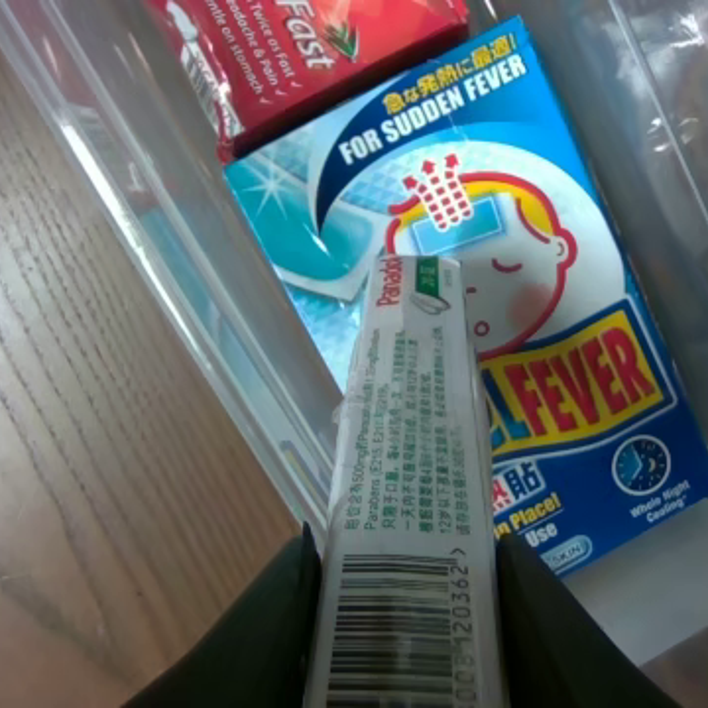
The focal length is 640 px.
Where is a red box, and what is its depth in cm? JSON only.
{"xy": [278, 56], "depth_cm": 17.8}
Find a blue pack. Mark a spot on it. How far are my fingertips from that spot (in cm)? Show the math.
Where the fingertips would meet: at (404, 585), depth ≈ 9.5 cm
Blue pack: at (435, 170), depth ≈ 19.5 cm
Forward = object depth - fingertip depth = 19.5 - 9.5 = 10.0 cm
Right of the fingertips ≈ 0.9 cm
Down from the fingertips ≈ -9.0 cm
Straight-line distance = √(forward² + right² + down²) = √(10.0² + 0.9² + (-9.0)²) = 13.5 cm
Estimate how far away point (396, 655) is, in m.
0.07
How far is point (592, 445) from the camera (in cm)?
21.4
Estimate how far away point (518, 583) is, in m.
0.08
